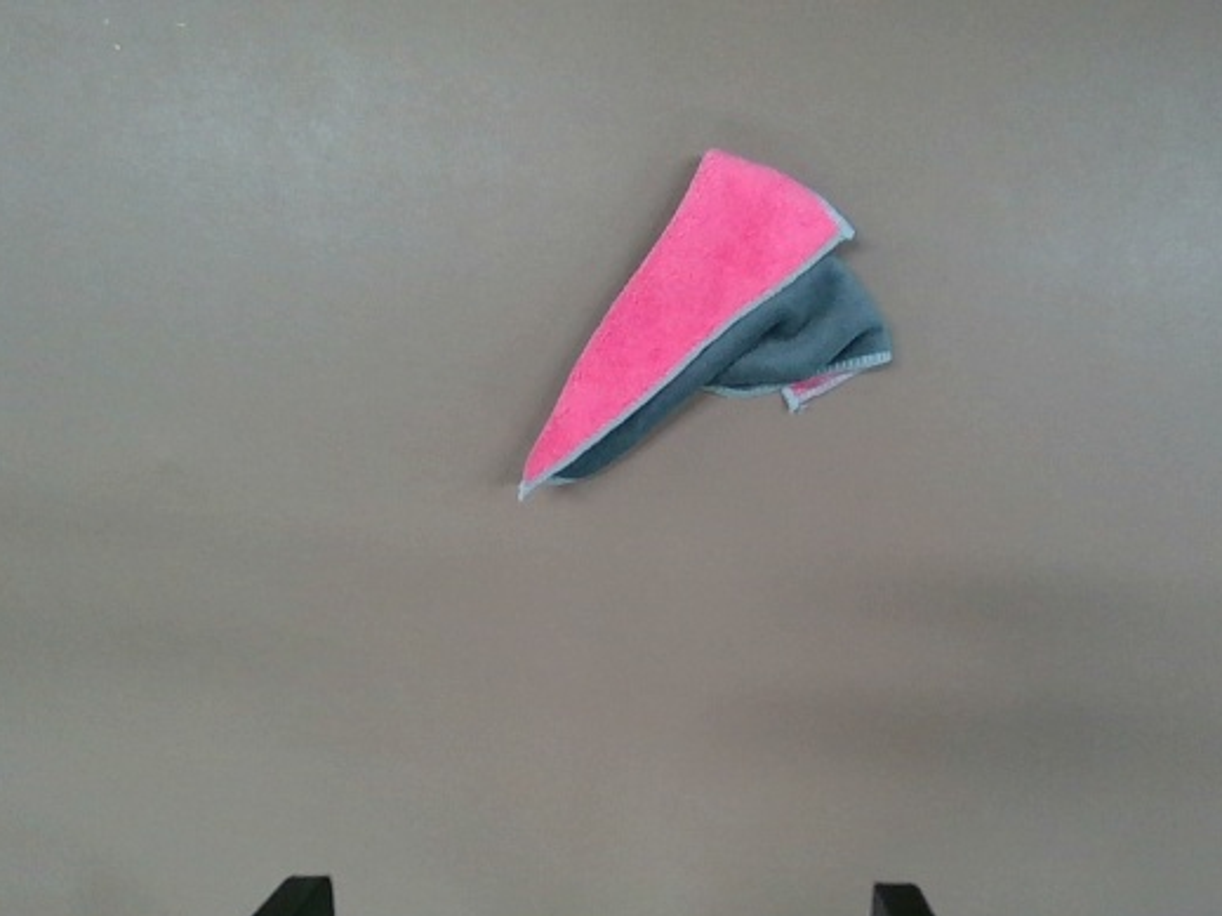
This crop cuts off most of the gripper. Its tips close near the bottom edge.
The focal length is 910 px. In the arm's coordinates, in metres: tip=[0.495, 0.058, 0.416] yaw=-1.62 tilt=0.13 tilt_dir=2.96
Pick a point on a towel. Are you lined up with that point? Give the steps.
Towel: at (742, 307)
Going straight down, the gripper lands at: (658, 501)
Error right in the image ≈ 0.049 m
Error up in the image ≈ 0.117 m
Image right, in the arm's axes = (cos(yaw), sin(yaw)) = (cos(-1.62), sin(-1.62)) = (-0.049, -0.999)
Image up, in the arm's axes = (-sin(yaw), cos(yaw)) = (0.999, -0.049)
Move = error right × image right + error up × image up = 0.049 × (-0.049, -0.999) + 0.117 × (0.999, -0.049) = (0.114, -0.055) m
Target = tip + move = (0.495, 0.058) + (0.114, -0.055) = (0.609, 0.003) m
Length of the move = √(0.114² + (-0.055)²) = 0.127 m
Lined up (within 0.02 m)? 0.127 ≥ 0.02, so no
